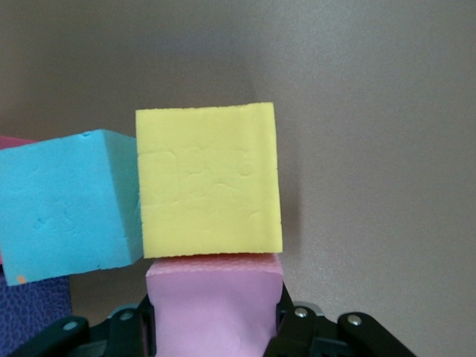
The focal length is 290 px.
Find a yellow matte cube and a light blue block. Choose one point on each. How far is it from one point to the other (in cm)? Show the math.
Yellow matte cube: pixel (207, 163), depth ~ 12.1 cm
Light blue block: pixel (70, 208), depth ~ 12.5 cm
Gap in the image plane ~ 6.3 cm
Depth gap = 12.5 - 12.1 = 0.4 cm
Straight-line distance = sqrt(gap in the image plane**2 + depth gap**2) = sqrt(6.3**2 + 0.4**2) = 6.3 cm
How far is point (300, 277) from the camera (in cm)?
18.0
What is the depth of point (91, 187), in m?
0.124
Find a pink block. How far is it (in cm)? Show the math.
Position in the image: (213, 301)
Edges: (153, 305), (275, 305)
Size in the image = 275 - 153 = 122 px
Physical size ~ 5.1 cm
Depth = focal length * physical size / size in the image = 290 * 5.1 / 122 = 12.1 cm
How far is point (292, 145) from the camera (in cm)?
17.8
